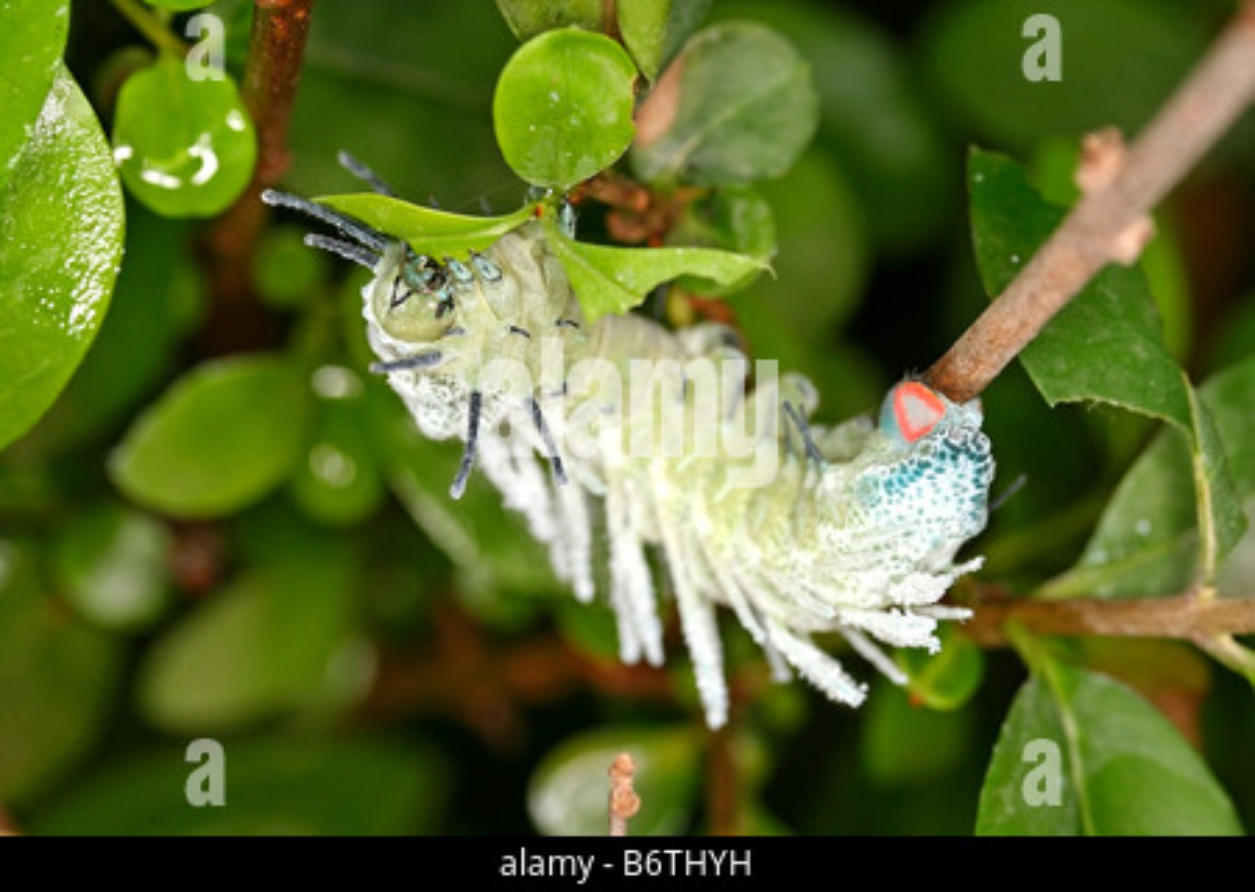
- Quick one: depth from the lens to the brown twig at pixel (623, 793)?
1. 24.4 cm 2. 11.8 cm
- 1.
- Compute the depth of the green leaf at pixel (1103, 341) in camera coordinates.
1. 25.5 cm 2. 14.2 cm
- 1.
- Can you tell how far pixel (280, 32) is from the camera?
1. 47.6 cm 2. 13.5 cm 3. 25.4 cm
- 3.
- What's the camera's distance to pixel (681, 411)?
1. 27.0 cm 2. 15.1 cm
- 1.
